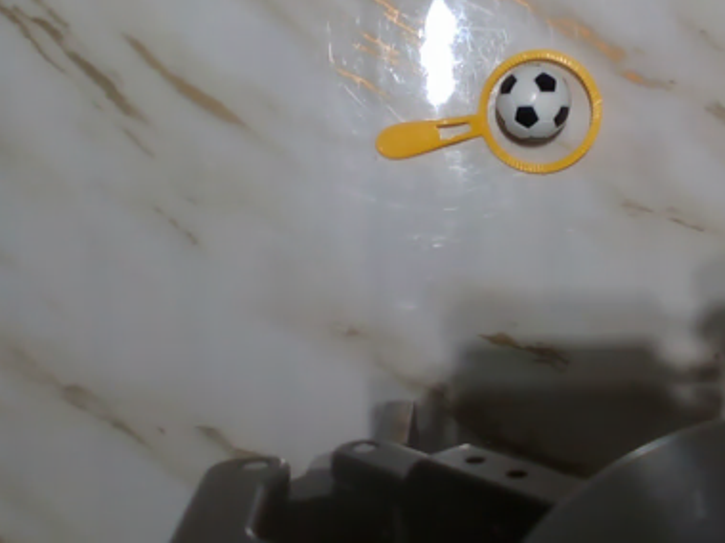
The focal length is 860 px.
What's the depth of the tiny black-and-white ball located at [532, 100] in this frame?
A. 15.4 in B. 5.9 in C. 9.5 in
A
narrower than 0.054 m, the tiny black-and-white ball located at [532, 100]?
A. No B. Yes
B
